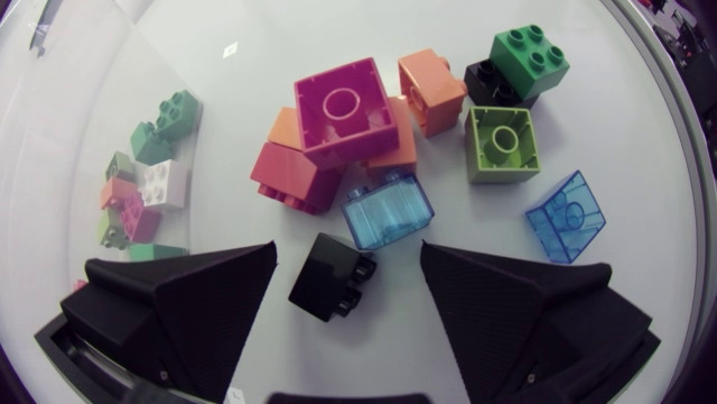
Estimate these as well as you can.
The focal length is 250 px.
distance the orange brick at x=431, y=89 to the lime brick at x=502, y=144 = 0.045 meters.
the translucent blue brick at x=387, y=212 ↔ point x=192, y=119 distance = 0.165 meters.
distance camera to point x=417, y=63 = 0.106 meters.
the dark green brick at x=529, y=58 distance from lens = 0.083 meters.
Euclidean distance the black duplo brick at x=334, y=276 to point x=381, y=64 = 0.126 meters.
